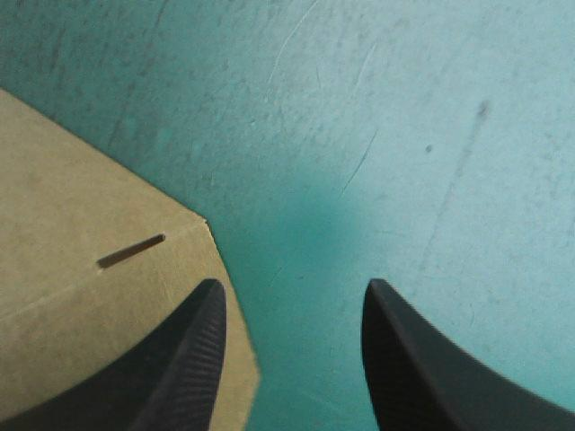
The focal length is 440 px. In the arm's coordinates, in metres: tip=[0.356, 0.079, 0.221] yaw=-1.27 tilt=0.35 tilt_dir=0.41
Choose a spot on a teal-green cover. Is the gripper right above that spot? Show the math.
Teal-green cover: pixel (404, 135)
Spot straight below the gripper: (297, 245)
Offset right in the image ≈ 0.060 m
Offset up in the image ≈ 0.066 m
Image right, in the arm's axes = (cos(yaw), sin(yaw)) = (cos(-1.27), sin(-1.27)) = (0.296, -0.955)
Image up, in the arm's axes = (-sin(yaw), cos(yaw)) = (0.955, 0.296)
Move = offset right × image right + offset up × image up = 0.060 × (0.296, -0.955) + 0.066 × (0.955, 0.296) = (0.081, -0.038) m
Goal = tip + move = (0.356, 0.079) + (0.081, -0.038) = (0.437, 0.041) m
Length of the move = √(0.081² + (-0.038)²) = 0.089 m
Lined up (within 0.02 m)? 0.089 ≥ 0.02, so no
